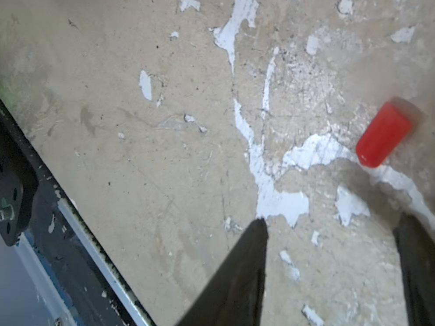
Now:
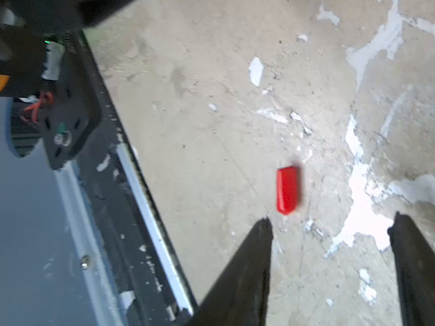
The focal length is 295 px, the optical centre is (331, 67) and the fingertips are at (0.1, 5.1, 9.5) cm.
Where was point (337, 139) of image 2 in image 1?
[228, 128]
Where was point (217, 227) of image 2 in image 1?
[156, 253]
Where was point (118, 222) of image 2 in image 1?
[78, 276]
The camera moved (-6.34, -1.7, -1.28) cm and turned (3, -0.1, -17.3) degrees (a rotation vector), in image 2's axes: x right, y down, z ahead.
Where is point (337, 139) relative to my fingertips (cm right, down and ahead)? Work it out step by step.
Same point in image 1: (228, 128)
Lens distortion: small
With the camera's turn undone = (228, 128) rotated by (-3, 0.1, 17.3) degrees = (212, 110)
Shift in x = 212 - 337 = -125 px
Pixels from centre = 212 - 331 = -119 px
Depth = (focal length · move right - pixels from centre · move ahead) / shift = (295 · (-6.34) - (-119) · (-1.28)) / (-125) = (-1870.3 - 152.32) / (-125) = -2022.62 / (-125) = 16.2 cm
Right of the camera ≈ 0.3 cm
Down from the camera ≈ 3.7 cm
From the fingertips = (right, down, depth) - fingertips = (0.3, 3.7, 16.2) - (0.1, 5.1, 9.5) = (0.2, -1.4, 6.7) cm
Would the fingertips close on that exact spot? no
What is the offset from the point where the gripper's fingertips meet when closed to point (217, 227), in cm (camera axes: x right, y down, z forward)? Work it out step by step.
Same point in image 1: (156, 253)
Lens distortion: small
With the camera's turn undone = (156, 253) rotated by (-3, 0.1, 17.3) degrees = (100, 212)
Shift in x = 100 - 217 = -117 px
Pixels from centre = 100 - 331 = -231 px
Depth = (focal length · move right - pixels from centre · move ahead) / shift = (295 · (-6.34) - (-231) · (-1.28)) / (-117) = (-1870.3 - 295.68) / (-117) = -2165.98 / (-117) = 18.5 cm
Right of the camera ≈ -7.2 cm
Down from the camera ≈ 9.4 cm
From the fingertips = (right, down, depth) - fingertips = (-7.2, 9.4, 18.5) - (0.1, 5.1, 9.5) = (-7.3, 4.3, 9.0) cm
Would the fingertips close on that exact spot? no
